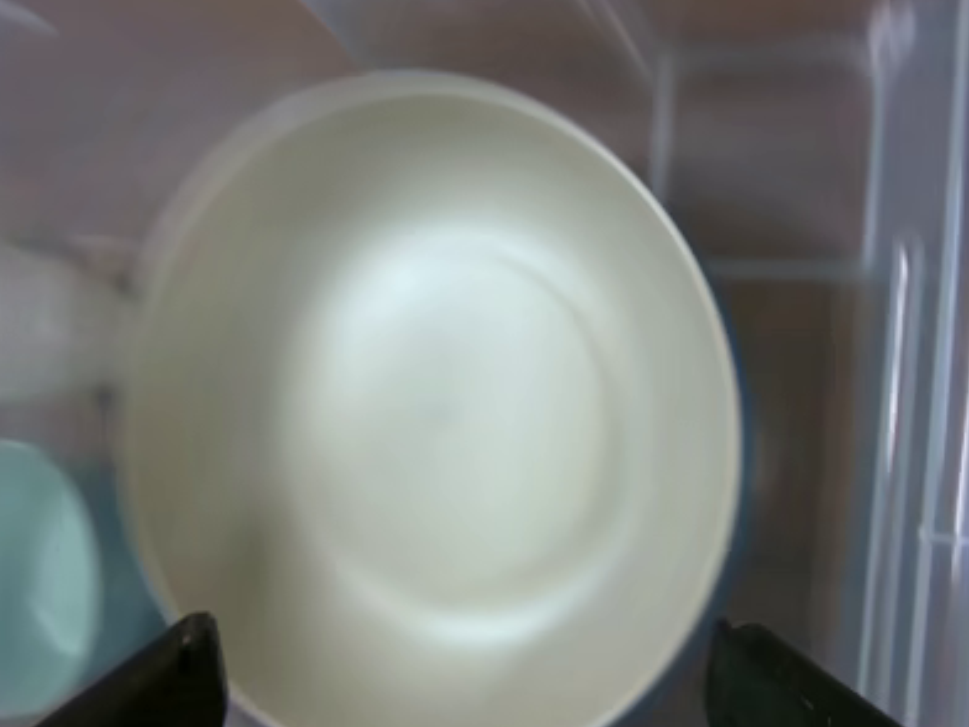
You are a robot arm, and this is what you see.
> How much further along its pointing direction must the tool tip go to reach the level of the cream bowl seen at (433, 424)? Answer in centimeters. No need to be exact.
18
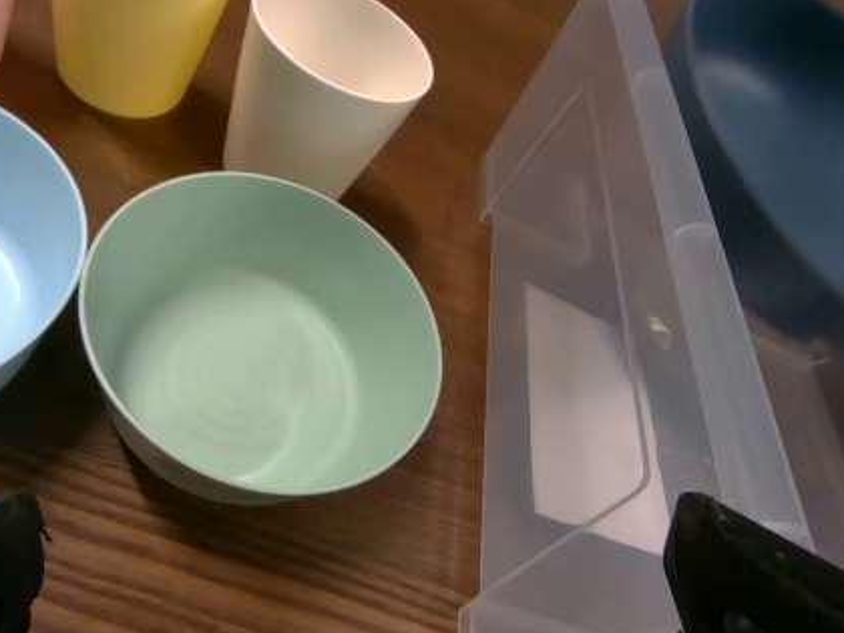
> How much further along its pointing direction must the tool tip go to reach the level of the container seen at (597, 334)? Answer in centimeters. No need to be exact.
11
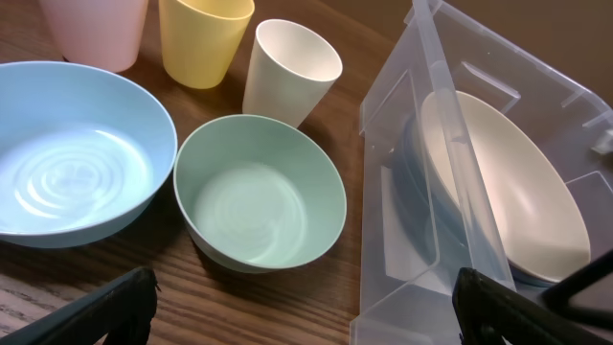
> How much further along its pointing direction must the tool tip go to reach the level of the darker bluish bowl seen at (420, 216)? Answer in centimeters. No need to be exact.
9
